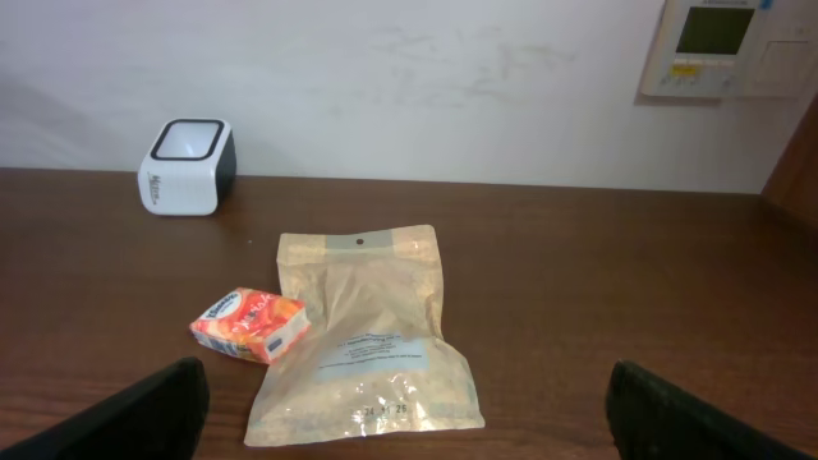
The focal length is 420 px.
Please estimate how far the beige pouch at pixel (371,378) lies ahead of the gripper tips along its pointing axis. I need it in m. Number only. -> 0.128
Would the gripper have to move left or right to meet the packet at pixel (253,323)? -> left
is the beige pouch at pixel (371,378) more right than the gripper fingers
True or false? -> False
How much further along its pointing direction must the tool tip go to reach the level of the packet at pixel (253,323)? I need it in m. Number only. -> 0.173
